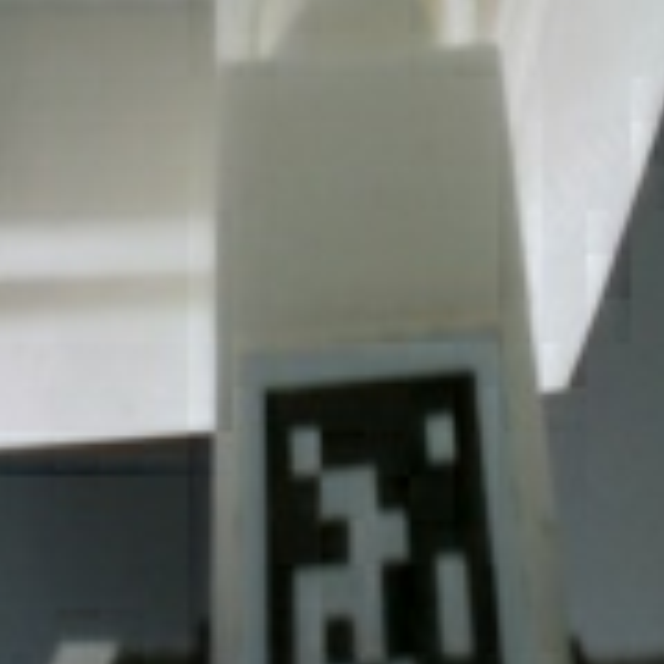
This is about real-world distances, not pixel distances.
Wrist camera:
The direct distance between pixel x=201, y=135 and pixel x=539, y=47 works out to 0.053 m.
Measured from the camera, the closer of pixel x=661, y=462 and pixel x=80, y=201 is pixel x=80, y=201.
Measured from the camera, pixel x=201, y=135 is 0.137 m away.
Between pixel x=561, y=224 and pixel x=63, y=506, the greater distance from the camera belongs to pixel x=63, y=506.
